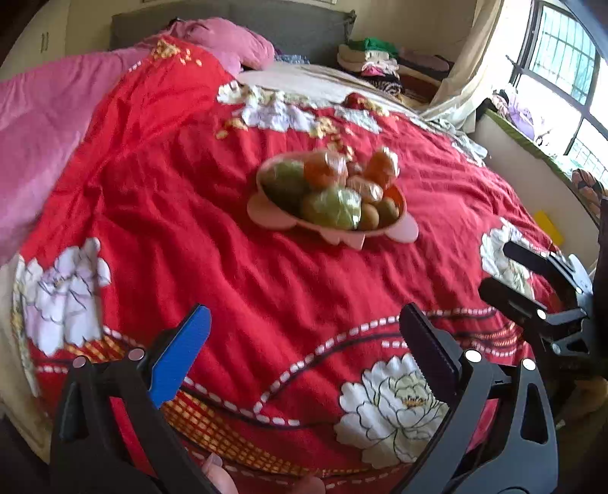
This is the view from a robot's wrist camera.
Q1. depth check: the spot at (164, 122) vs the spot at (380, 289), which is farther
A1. spot at (164, 122)

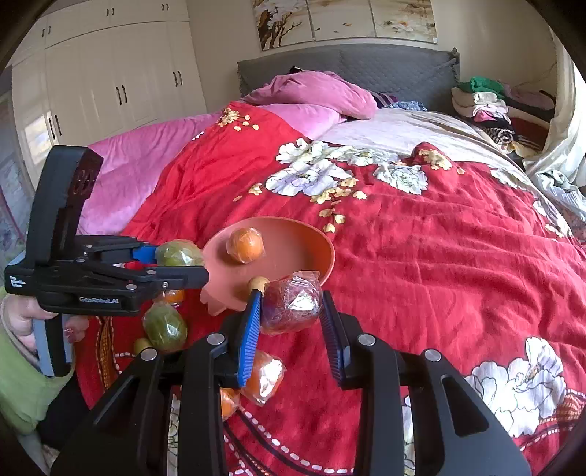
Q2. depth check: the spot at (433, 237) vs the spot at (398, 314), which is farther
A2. spot at (433, 237)

